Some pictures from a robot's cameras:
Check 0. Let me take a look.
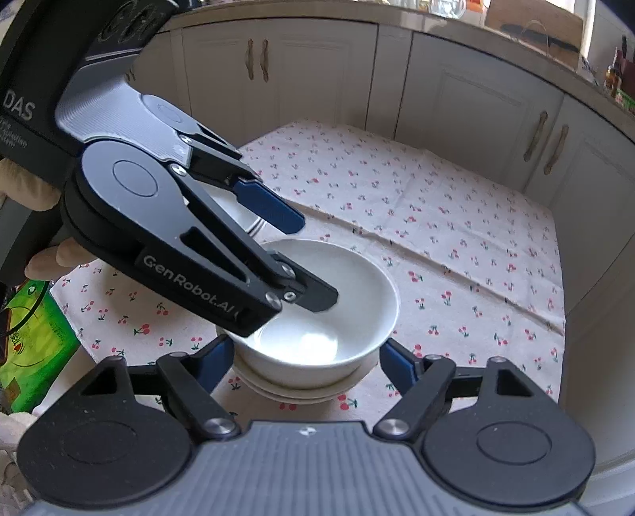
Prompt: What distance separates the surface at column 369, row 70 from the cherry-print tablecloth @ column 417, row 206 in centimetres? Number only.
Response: 48.2

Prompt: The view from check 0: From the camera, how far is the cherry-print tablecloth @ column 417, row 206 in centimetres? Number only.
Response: 39.1

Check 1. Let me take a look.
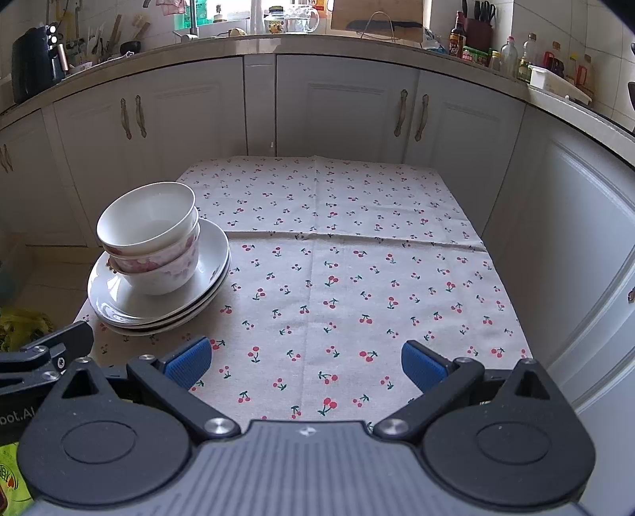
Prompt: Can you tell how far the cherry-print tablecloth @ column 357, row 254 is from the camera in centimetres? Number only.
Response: 39.3

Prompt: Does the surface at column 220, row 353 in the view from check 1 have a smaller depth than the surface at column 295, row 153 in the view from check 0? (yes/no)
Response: Yes

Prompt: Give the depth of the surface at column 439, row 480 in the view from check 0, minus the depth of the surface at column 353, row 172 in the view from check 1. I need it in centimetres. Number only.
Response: -54.5

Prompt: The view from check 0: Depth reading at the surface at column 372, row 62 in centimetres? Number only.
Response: 59.7

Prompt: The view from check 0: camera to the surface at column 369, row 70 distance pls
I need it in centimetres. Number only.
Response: 61.7

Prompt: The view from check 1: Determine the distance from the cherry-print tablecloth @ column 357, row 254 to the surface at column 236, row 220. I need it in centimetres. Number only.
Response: 19.5

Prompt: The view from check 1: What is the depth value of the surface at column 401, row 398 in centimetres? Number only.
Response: 24.6

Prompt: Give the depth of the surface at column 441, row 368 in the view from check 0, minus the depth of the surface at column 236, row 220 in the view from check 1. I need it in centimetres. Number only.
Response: -36.0

